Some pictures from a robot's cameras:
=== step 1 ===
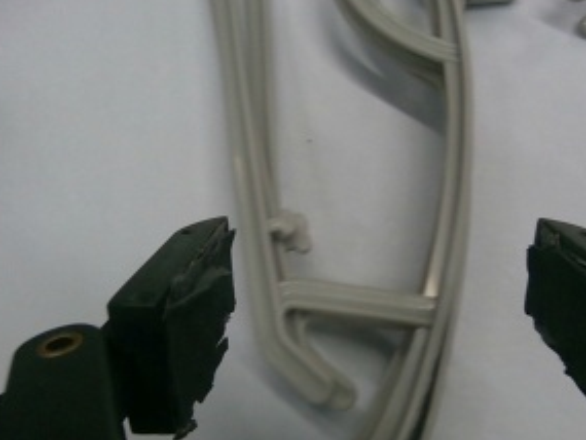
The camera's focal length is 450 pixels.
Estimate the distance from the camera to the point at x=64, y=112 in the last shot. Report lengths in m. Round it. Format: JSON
{"value_m": 0.23}
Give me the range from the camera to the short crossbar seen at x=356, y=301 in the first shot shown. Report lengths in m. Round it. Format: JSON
{"value_m": 0.16}
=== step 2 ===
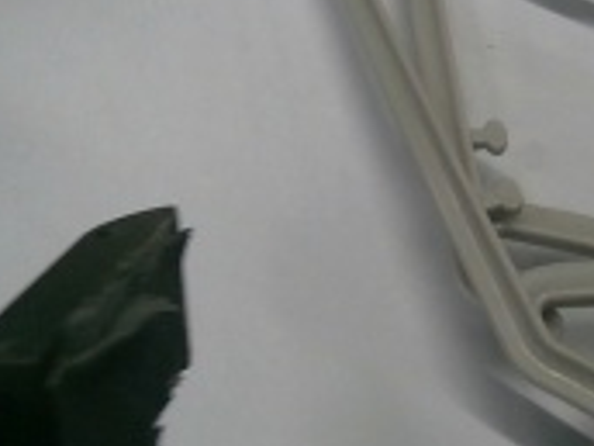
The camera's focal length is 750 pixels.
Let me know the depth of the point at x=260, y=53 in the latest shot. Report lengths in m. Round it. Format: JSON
{"value_m": 0.25}
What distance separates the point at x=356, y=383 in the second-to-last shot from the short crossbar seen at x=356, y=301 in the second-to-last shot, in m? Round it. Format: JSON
{"value_m": 0.03}
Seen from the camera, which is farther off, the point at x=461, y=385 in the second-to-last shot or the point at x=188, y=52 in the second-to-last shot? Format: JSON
{"value": "point at x=188, y=52 in the second-to-last shot"}
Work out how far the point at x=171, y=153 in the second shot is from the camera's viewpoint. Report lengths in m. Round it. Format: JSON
{"value_m": 0.24}
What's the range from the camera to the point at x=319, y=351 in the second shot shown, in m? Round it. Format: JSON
{"value_m": 0.19}
